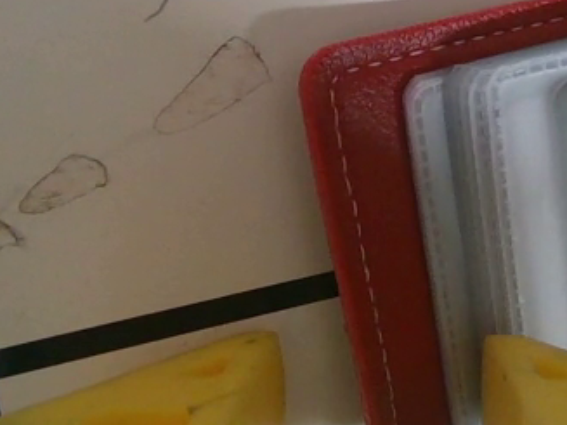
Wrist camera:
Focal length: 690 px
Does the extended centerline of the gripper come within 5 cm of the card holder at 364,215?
Yep.
